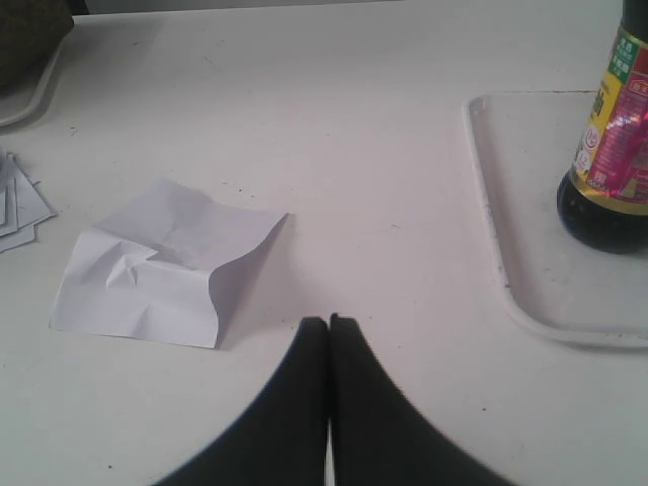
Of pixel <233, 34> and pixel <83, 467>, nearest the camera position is pixel <83, 467>.
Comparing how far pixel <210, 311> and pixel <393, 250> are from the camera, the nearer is pixel <210, 311>.
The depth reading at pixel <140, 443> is 24.3 centimetres.
